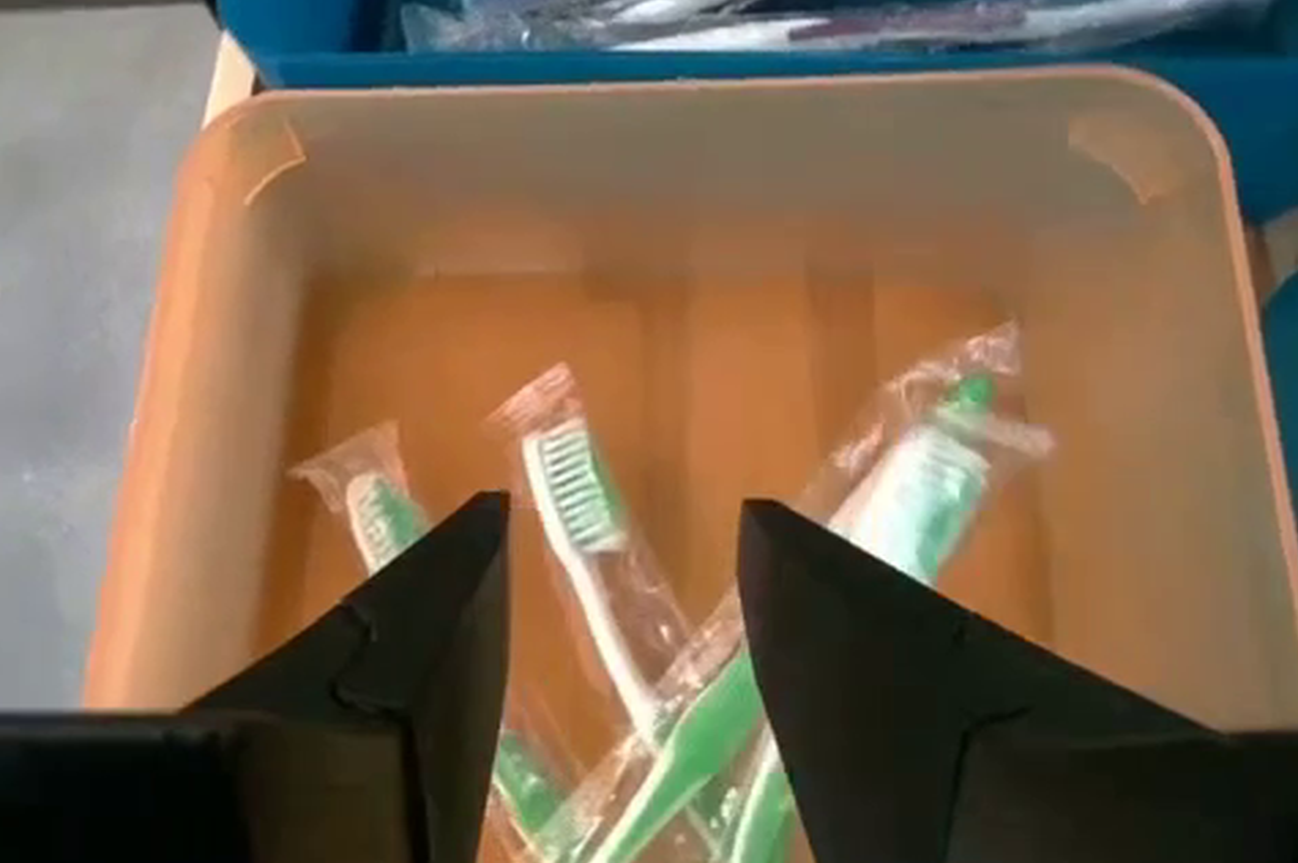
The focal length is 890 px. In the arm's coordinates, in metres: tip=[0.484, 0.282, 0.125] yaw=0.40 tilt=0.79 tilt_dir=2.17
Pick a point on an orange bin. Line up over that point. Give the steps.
Orange bin: pixel (709, 132)
Where the gripper would land: (677, 650)
Gap right in the picture: about 0.015 m
Gap up in the picture: about 0.090 m
Picture right, in the arm's axes = (cos(yaw), sin(yaw)) = (cos(0.40), sin(0.40)) = (0.921, 0.389)
Picture up, in the arm's axes = (-sin(yaw), cos(yaw)) = (-0.389, 0.921)
Move = gap right * picture right + gap up * picture up = 0.015 * (0.921, 0.389) + 0.090 * (-0.389, 0.921) = (-0.021, 0.089) m
New position = tip + move = (0.484, 0.282) + (-0.021, 0.089) = (0.463, 0.371) m
Length of the move = sqrt((-0.021)^2 + 0.089^2) = 0.091 m
Already lined up (within 0.02 m)? 0.091 >= 0.02, so no
